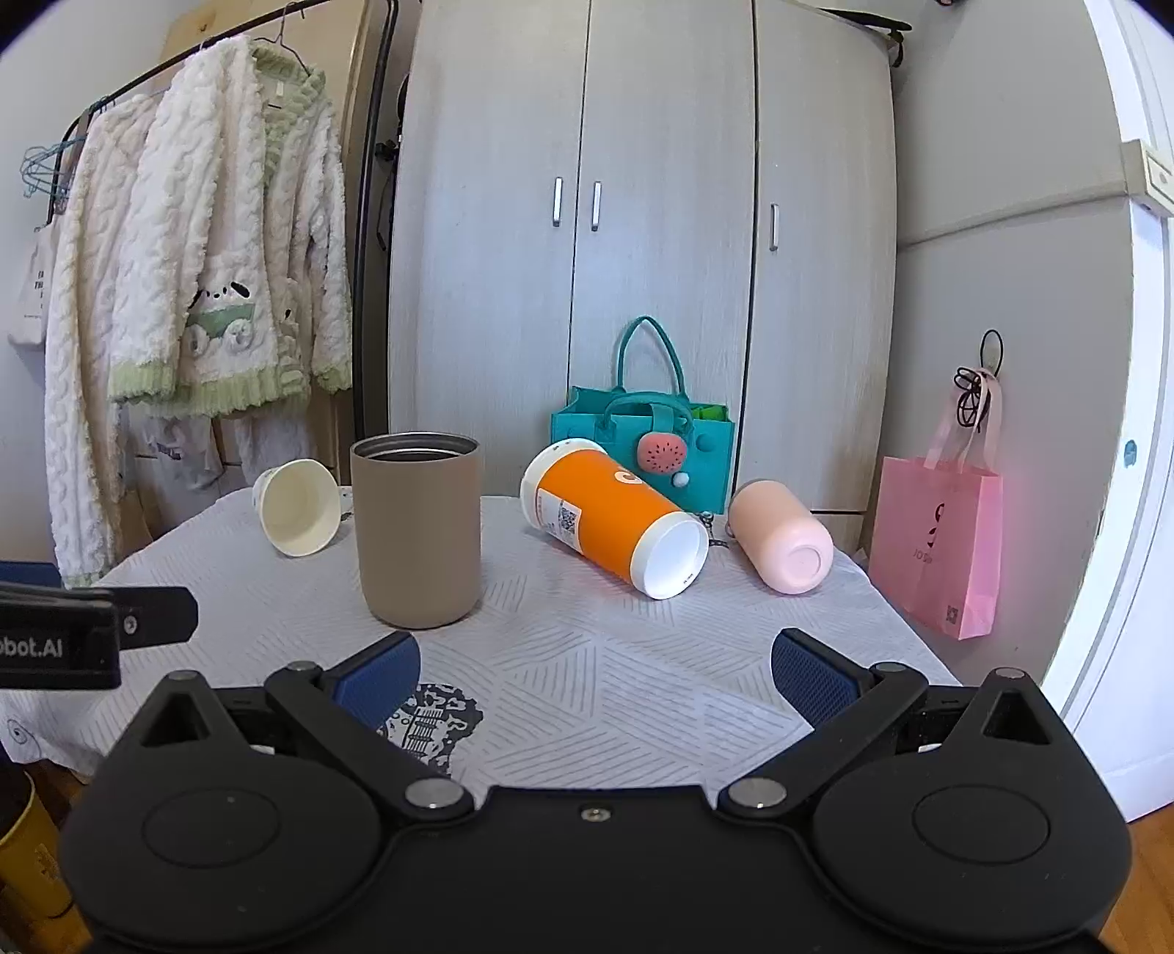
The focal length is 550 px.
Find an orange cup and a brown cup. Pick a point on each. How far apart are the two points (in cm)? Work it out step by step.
Orange cup: at (585, 498), depth ≈ 38.2 cm
Brown cup: at (417, 485), depth ≈ 26.8 cm
Difference in the image plane ≈ 8.3 cm
Depth difference = 38.2 − 26.8 = 11.4 cm
Straight-line distance = √(difference in the image plane² + depth difference²) = √(8.3² + 11.4²) = 14.1 cm
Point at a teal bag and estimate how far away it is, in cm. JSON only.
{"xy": [674, 442], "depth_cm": 82.7}
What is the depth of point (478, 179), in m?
0.861
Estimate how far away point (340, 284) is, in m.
0.858
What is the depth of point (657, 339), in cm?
97.7
